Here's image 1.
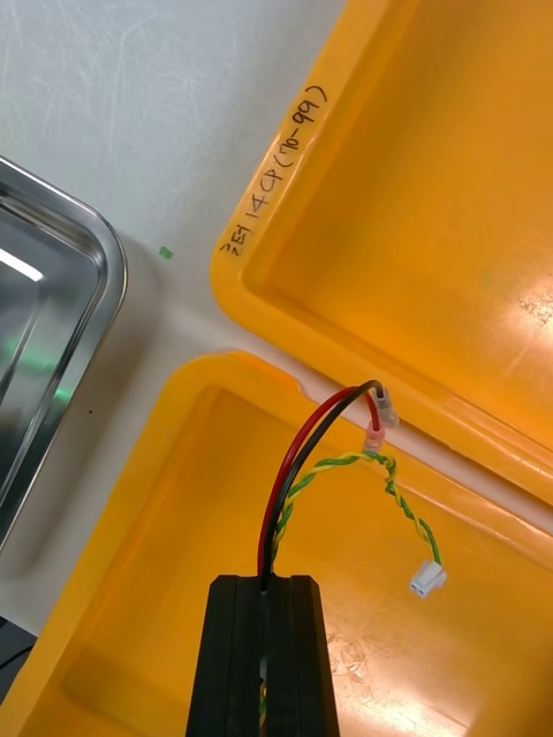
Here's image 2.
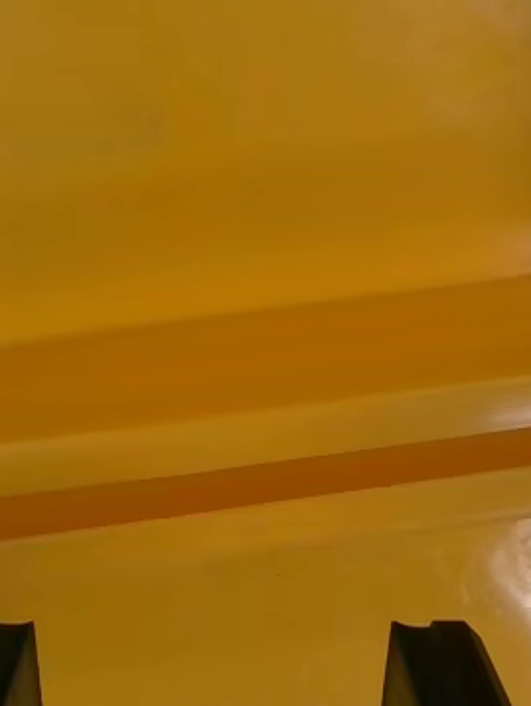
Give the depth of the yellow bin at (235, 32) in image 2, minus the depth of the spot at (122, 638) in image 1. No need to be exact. -9cm
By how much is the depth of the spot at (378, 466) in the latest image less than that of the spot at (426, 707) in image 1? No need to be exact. 8cm
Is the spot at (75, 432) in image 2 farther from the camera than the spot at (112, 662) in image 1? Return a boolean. false
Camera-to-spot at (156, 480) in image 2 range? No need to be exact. 21cm
